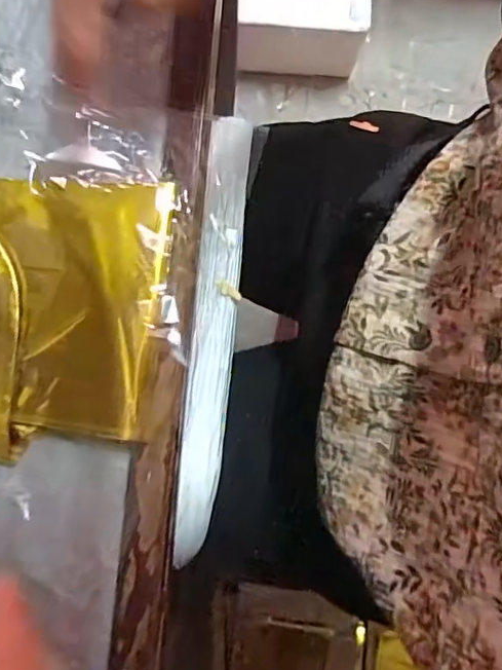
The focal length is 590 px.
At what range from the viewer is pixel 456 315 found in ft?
1.11

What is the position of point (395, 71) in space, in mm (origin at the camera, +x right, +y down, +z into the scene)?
(284, -523, 1058)

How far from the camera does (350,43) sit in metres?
0.94

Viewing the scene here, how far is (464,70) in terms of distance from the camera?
1055mm

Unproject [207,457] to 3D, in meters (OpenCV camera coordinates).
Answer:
(-0.032, 0.087, 0.487)

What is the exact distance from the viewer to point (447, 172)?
355 mm

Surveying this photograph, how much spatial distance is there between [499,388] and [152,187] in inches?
7.57

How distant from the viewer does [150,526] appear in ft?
1.01

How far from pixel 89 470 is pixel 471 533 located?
186 millimetres

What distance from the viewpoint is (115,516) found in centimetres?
31.2

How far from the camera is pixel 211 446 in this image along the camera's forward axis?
1.601ft

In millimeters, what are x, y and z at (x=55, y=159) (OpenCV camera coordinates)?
(-104, -98, 306)

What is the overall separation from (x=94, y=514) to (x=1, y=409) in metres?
0.07

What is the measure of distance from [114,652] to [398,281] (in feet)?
0.78

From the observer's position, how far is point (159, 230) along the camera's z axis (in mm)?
297

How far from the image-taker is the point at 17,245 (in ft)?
1.01
